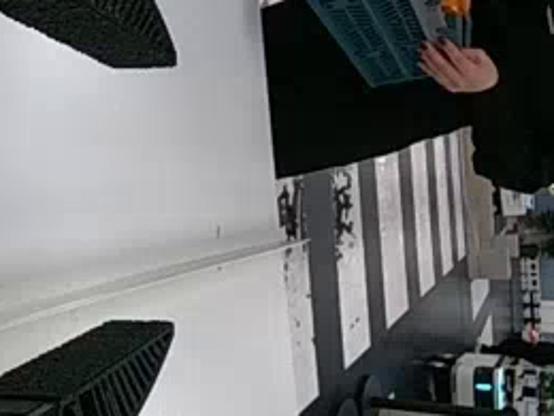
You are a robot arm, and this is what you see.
Operator: Would you say the point at 235,321 or the point at 390,391 is farther from the camera?
Robot: The point at 390,391.
Operator: Report the depth value at the point at 467,257. In feet, please. A rough figure will do.
Robot: 21ft.
Operator: Is the point at 318,267 or is the point at 175,218 the farther one from the camera?
Robot: The point at 318,267.
Operator: Work out how far the point at 348,406 is from the camera's viewpoint. In feet, please. A rough figure will do.
Robot: 8ft.
Operator: Is the point at 329,304 less than 11ft away from where the picture was taken? (yes/no)
Robot: Yes.
